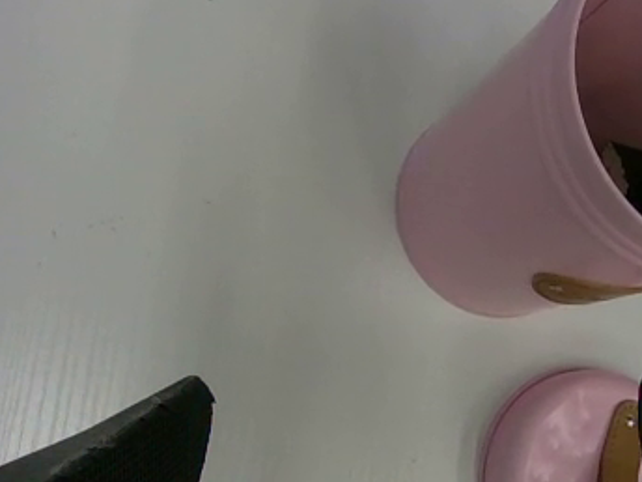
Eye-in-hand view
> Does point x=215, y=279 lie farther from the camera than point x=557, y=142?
yes
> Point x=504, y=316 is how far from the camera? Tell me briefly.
It's roughly 13.4 in from the lens.
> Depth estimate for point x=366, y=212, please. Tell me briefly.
Around 13.5 in.
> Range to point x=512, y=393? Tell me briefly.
The depth is 13.3 in.
